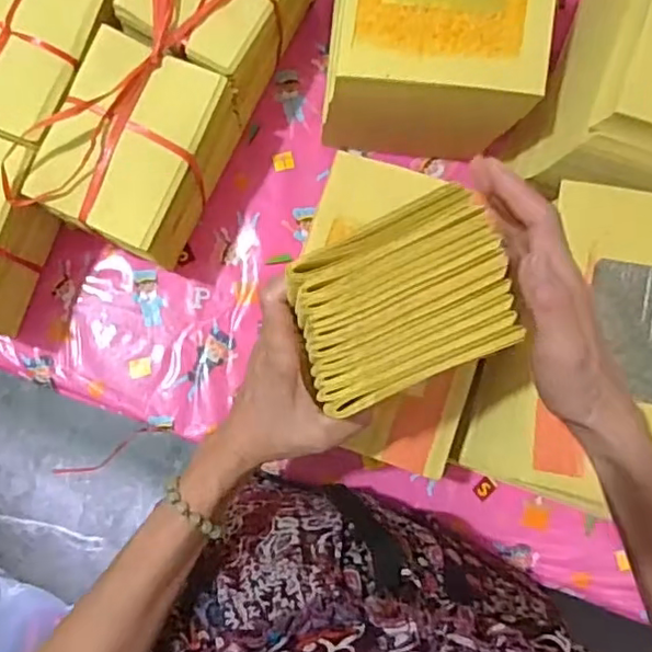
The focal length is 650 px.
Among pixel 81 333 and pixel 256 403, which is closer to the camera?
pixel 256 403

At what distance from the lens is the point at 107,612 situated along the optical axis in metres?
0.39

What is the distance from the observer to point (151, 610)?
1.324ft

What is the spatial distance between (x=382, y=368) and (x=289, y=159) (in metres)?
0.36

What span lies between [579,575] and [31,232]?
607 millimetres

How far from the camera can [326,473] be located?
64.8 centimetres

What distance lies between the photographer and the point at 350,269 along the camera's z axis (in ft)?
1.24

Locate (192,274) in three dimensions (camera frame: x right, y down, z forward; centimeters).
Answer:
(-13.8, -5.3, 65.5)

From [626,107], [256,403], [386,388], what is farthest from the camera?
[626,107]

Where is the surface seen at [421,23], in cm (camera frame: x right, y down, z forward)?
(7.2, -23.8, 52.2)

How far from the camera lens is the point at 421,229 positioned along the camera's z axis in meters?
0.38

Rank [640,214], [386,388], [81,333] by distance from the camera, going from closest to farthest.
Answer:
[386,388] → [640,214] → [81,333]

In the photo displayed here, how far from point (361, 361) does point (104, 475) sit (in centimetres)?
113.5

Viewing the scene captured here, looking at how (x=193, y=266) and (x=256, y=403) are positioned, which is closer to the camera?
(x=256, y=403)

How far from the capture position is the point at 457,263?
0.39 m

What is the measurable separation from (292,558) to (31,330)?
36.0 cm

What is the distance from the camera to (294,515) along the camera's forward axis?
1.693 ft

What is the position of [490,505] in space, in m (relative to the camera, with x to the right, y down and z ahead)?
(0.151, 0.169, 0.651)

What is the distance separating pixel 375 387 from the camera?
38.1 cm

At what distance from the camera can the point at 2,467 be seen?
1.34 meters

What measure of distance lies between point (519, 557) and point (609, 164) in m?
0.36

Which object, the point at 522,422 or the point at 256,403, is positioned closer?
the point at 256,403
